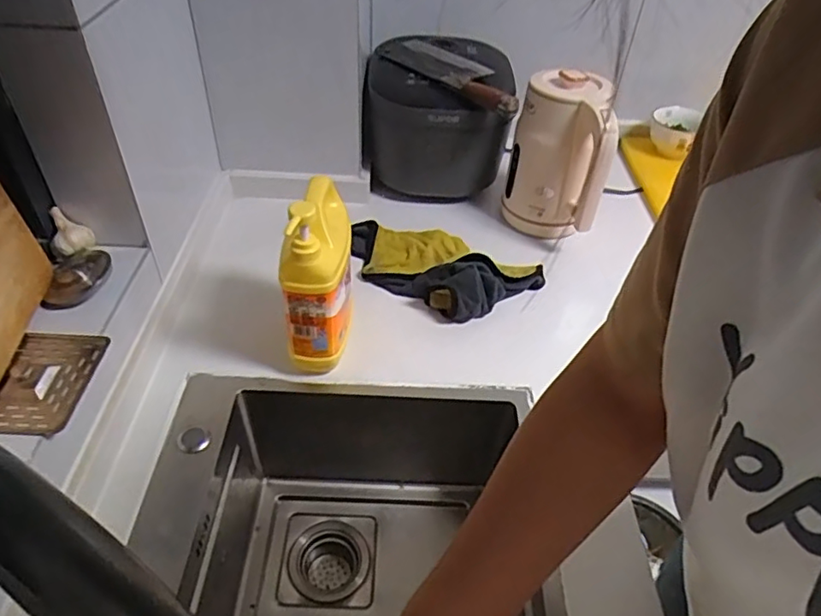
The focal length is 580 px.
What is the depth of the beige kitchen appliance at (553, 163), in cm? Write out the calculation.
Edge pixels: (583, 71), (542, 239)
Physical size ≈ 28.7 cm
Size in pixels = sqrt((583 - 542)^2 + (239 - 71)^2) = 173 px
Depth = focal length * physical size / size in pixels = 580 * 28.7 / 173 = 96.2 cm
